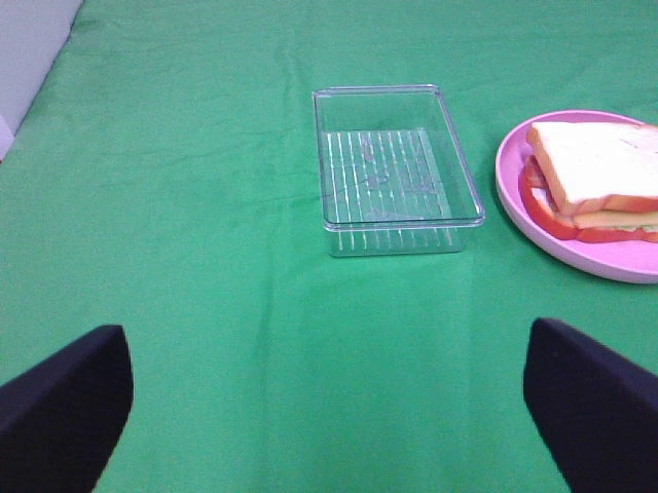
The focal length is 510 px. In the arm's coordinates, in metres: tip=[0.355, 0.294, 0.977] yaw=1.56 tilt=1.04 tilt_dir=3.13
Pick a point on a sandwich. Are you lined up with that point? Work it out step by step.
Sandwich: at (596, 180)
Spot straight below the gripper: below the picture
Error right in the picture ≈ 0.241 m
Error up in the picture ≈ 0.257 m
Picture right, in the arm's axes = (cos(yaw), sin(yaw)) = (cos(1.56), sin(1.56)) = (0.011, 1.000)
Picture up, in the arm's axes = (-sin(yaw), cos(yaw)) = (-1.000, 0.011)
Move = error right * picture right + error up * picture up = 0.241 * (0.011, 1.000) + 0.257 * (-1.000, 0.011) = (-0.254, 0.244) m
Target = tip + move = (0.355, 0.294) + (-0.254, 0.244) = (0.101, 0.538) m
Length of the move = sqrt((-0.254)^2 + 0.244^2) = 0.352 m
Lined up (within 0.02 m)? 0.352 >= 0.02, so no
